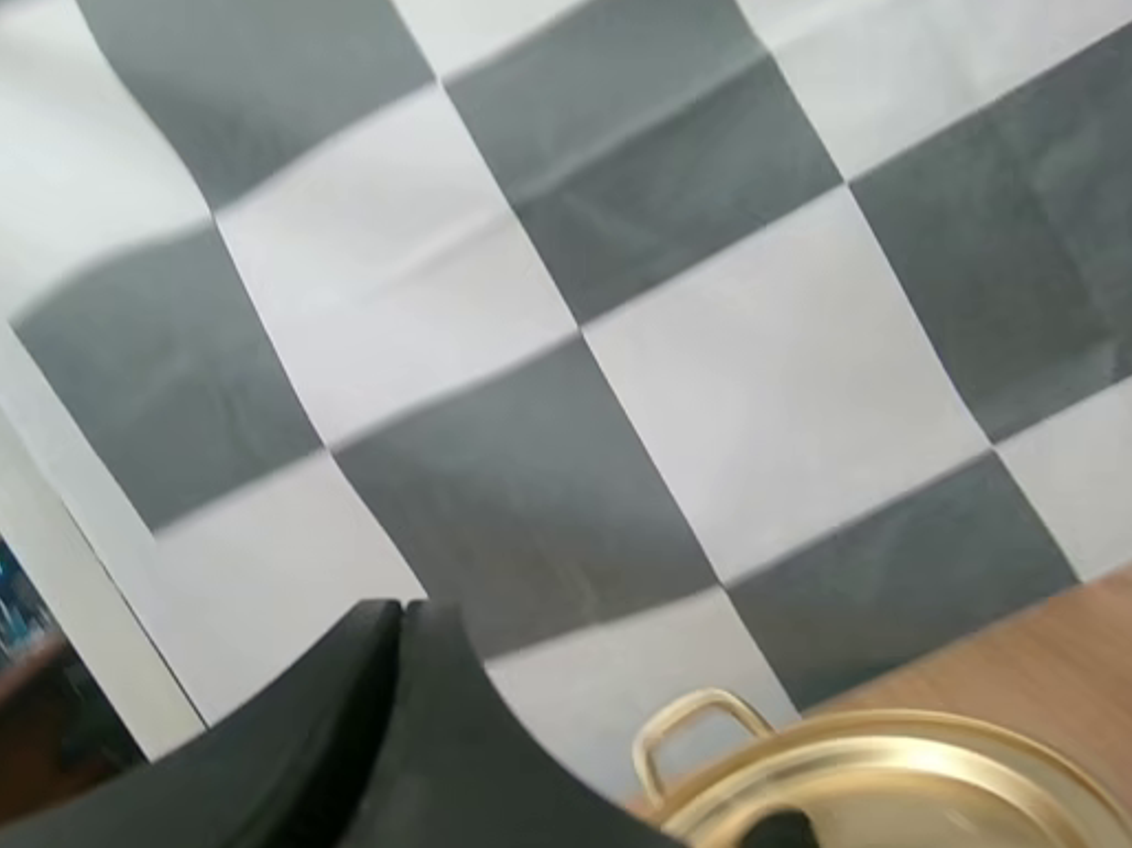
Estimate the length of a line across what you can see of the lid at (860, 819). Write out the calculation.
Actual size ≈ 15.3 cm
Opposite edges: (652, 819), (1128, 819)
Size in pixels = 1128 - 652 = 476 px
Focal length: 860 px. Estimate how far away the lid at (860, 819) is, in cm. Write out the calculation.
Distance from the camera = focal length × actual size / size in pixels = 860 × 15.3 / 476 = 27.6 cm
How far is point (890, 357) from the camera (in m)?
0.444
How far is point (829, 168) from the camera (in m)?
0.442
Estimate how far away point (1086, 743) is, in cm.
33.4
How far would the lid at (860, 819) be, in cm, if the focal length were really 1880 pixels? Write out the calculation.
Distance from the camera = focal length × actual size / size in pixels = 1880 × 15.3 / 476 = 60.4 cm
